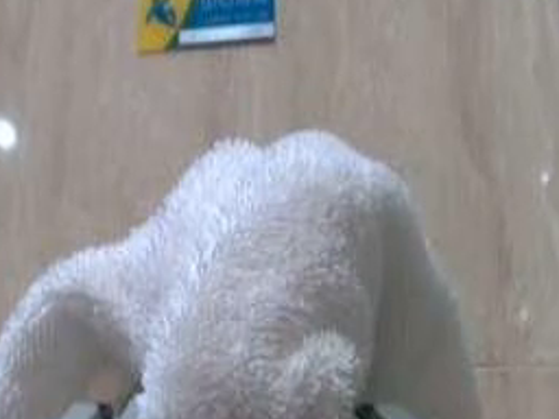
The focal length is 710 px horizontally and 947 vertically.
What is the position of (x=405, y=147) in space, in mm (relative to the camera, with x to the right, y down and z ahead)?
(99, -39, 588)

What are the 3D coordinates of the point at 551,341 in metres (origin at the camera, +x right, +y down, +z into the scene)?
(0.191, 0.069, 0.536)

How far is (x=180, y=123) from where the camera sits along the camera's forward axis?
23.88 inches

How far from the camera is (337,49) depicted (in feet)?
2.031

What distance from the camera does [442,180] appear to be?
578mm

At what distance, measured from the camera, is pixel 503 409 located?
1.715ft

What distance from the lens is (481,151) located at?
0.583 meters

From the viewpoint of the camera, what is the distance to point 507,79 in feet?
1.969

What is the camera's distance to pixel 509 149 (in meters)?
0.582

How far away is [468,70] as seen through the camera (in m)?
0.605

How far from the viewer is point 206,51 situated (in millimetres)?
627

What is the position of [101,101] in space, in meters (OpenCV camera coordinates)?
(-0.161, -0.074, 0.618)
